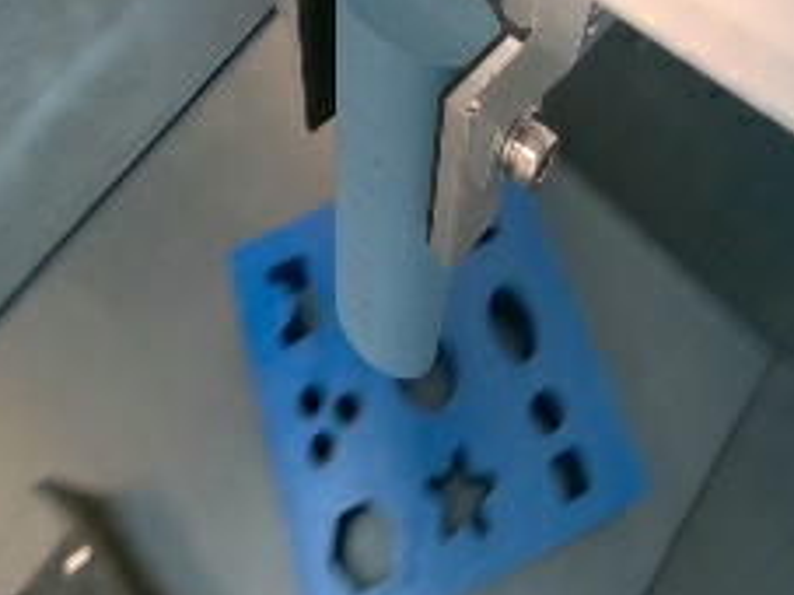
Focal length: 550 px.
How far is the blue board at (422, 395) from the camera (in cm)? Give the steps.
Actual size: about 22.6 cm
Opposite edges: (273, 459), (582, 328)
Size in the image = sqrt((582 - 273)^2 + (459 - 328)^2) = 336 px
Depth = focal length * actual size / size in the image = 550 * 22.6 / 336 = 37.0 cm
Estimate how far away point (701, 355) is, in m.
0.417
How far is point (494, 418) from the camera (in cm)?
36.9
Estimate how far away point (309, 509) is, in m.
0.363
